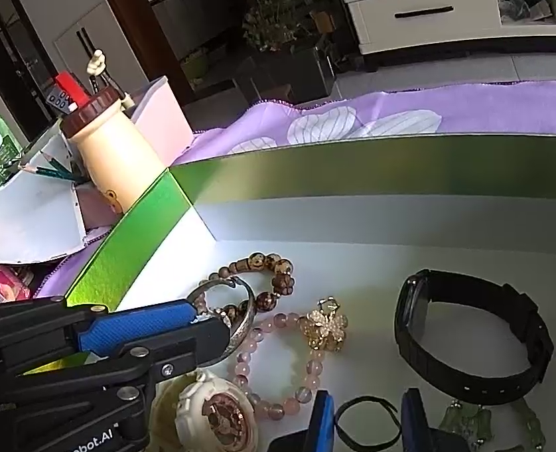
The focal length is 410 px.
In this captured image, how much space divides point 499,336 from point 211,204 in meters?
0.200

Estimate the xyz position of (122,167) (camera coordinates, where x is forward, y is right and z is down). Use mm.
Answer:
(358, -145, -57)

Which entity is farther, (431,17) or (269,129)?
(431,17)

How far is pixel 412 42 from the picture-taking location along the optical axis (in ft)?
5.025

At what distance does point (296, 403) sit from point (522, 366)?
0.105 m

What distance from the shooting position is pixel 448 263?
20.1 centimetres

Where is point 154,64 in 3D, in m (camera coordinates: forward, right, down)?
(2.459, -0.845, -1.064)

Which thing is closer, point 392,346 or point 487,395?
point 487,395

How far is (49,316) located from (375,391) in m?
0.150

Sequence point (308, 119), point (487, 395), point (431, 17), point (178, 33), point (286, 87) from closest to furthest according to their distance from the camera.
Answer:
point (487, 395) < point (308, 119) < point (431, 17) < point (286, 87) < point (178, 33)

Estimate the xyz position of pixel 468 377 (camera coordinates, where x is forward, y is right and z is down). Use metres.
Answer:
(0.128, 0.068, 0.054)

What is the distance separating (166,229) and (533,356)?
23.3cm

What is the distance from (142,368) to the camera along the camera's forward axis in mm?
130

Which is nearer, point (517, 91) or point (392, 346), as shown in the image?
point (392, 346)

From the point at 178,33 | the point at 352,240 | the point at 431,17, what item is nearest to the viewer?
the point at 352,240

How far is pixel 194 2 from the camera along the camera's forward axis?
3024 millimetres

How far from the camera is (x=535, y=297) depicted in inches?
6.39

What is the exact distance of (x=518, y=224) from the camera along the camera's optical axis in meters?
0.175

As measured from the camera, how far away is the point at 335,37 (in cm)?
172.3

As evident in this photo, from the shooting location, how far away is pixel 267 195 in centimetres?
24.9

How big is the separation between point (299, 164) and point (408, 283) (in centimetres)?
9.1

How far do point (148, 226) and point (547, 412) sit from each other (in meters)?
0.249

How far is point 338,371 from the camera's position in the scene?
182mm
